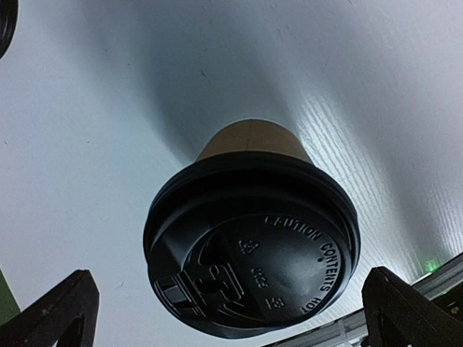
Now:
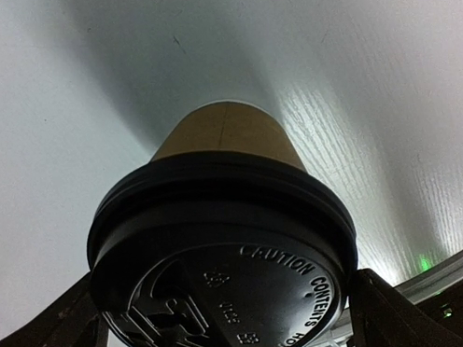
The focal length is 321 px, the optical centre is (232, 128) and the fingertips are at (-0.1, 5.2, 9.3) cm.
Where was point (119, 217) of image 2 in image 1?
[174, 206]
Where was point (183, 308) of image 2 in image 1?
[223, 275]
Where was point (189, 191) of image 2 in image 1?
[226, 184]
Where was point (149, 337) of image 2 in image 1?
[196, 303]
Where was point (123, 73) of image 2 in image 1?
[160, 101]
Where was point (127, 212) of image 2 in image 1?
[177, 201]
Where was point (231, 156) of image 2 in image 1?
[256, 154]
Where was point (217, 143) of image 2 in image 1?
[244, 147]
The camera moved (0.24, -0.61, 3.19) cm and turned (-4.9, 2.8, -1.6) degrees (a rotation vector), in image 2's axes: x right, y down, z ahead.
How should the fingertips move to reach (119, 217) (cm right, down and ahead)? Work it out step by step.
Match in image 1: (174, 206)
Lens distortion: noticeable, but triangulation still works here
Without the rotation = (174, 206) rotated by (4.9, -2.8, 1.6) degrees = (157, 176)
Disparity in y = 176 - 217 = -41 px
Pixels from centre = 176 - 128 = 48 px
Depth = (focal length * move down - pixels from centre * move ahead) / disparity = (321 * (-0.61) - 48 * 3.19) / (-41) = (-195.81 - 153.12) / (-41) = -348.93 / (-41) = 8.5 cm
Right of the camera ≈ -3.2 cm
Down from the camera ≈ 2.5 cm
From the fingertips = (right, down, depth) - fingertips = (-3.2, 2.5, 8.5) - (-0.1, 5.2, 9.3) = (-3.1, -2.7, -0.8) cm
Between the fingers? no
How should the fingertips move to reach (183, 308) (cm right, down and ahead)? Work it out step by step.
Match in image 1: (223, 275)
Lens distortion: too large to triangulate
Estimated depth ≈ 7.9 cm
Right of the camera ≈ -1.4 cm
Down from the camera ≈ 5.0 cm
From the fingertips = (right, down, depth) - fingertips = (-1.4, 5.0, 7.9) - (-0.1, 5.2, 9.3) = (-1.3, -0.2, -1.4) cm
Between the fingers? yes
